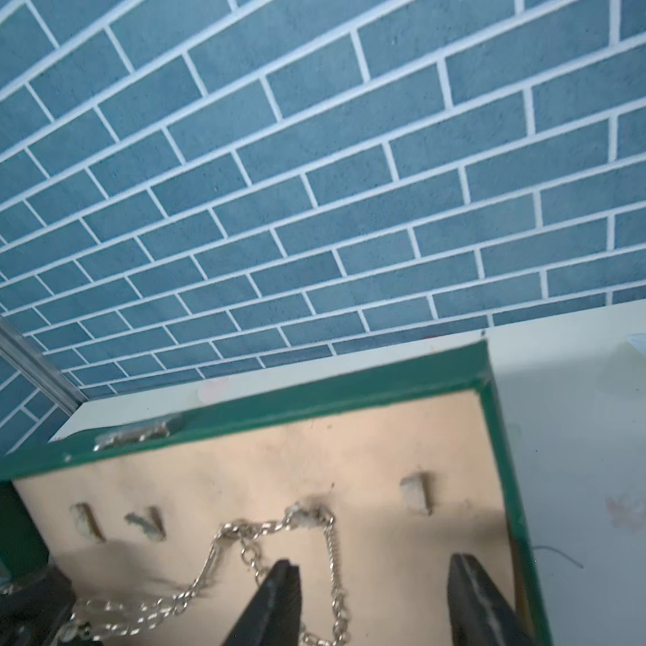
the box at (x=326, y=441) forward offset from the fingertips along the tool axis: 2 in
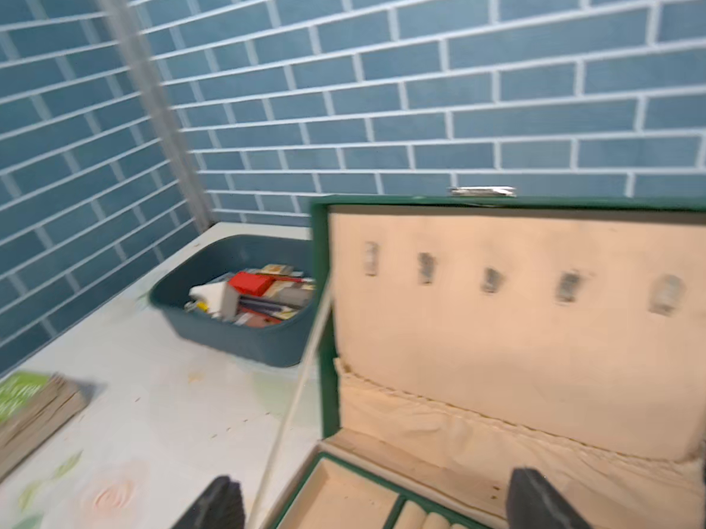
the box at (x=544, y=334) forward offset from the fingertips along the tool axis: 5 in
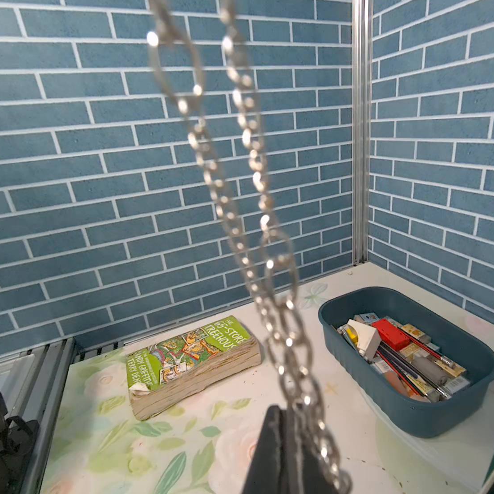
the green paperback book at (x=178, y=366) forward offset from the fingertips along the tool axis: 11 in
